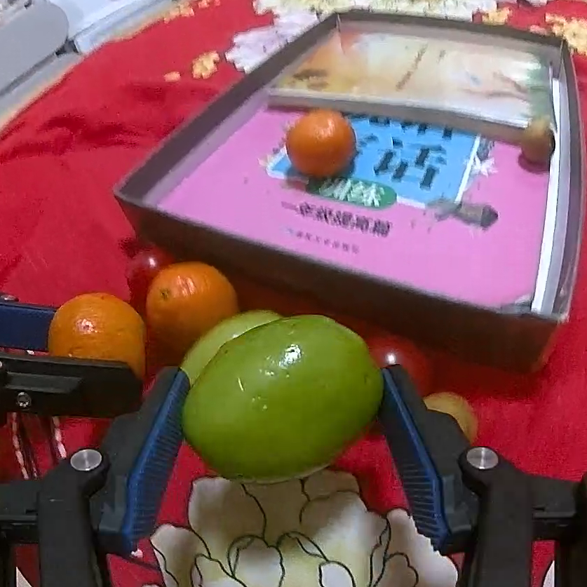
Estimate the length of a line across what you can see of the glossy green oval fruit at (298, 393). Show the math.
Actual span ≈ 5.2 cm
Endpoints: (183, 402), (382, 388)
Span in the image = √((382 − 183)² + (402 − 388)²) = 199 px
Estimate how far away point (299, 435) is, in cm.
9.5
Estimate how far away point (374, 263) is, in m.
0.194
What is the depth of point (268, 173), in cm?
25.5
